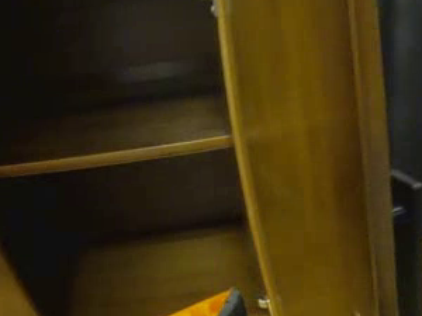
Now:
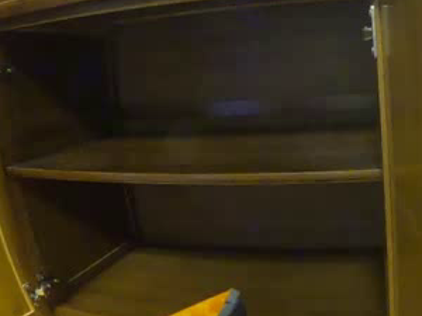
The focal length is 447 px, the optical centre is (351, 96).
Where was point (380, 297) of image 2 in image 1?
[250, 268]
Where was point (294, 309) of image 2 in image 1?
[163, 294]
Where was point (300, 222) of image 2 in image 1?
[144, 202]
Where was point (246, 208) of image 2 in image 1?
[88, 194]
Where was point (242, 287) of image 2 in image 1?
[104, 279]
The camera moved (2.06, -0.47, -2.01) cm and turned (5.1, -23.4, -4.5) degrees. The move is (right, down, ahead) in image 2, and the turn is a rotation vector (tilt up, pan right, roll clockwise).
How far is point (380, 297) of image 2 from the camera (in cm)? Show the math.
In image 1: (250, 268)
Lens distortion: too large to triangulate
Estimated depth ~ 59.0 cm
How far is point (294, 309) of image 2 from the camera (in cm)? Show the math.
In image 1: (163, 294)
Lens distortion: too large to triangulate
Estimated depth ~ 56.7 cm
